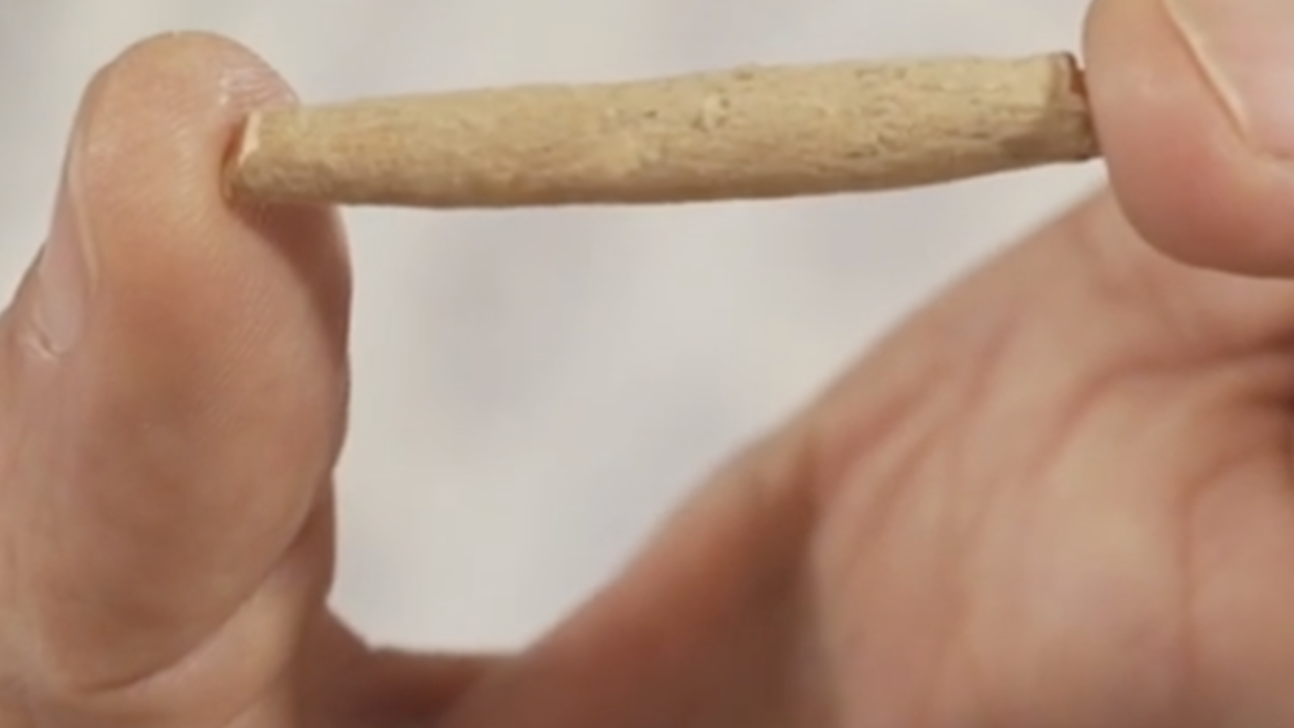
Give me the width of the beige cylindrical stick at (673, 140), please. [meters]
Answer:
0.007 m
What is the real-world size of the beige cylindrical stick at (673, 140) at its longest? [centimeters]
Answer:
4.7 cm
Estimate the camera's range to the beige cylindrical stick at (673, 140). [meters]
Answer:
0.227 m
